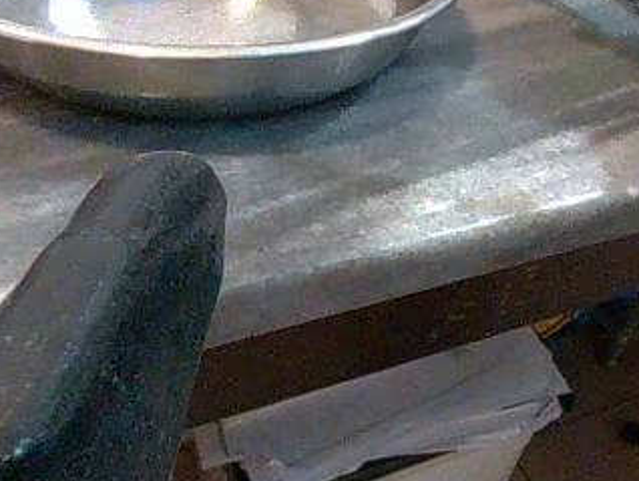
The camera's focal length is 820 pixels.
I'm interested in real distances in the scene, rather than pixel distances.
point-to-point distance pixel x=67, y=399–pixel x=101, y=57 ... 13.7 cm
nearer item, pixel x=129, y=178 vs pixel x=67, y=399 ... Pixel x=67, y=399
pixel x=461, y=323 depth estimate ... 20.4 cm
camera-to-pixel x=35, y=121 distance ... 20.1 cm
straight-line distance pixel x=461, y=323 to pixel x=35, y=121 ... 11.4 cm
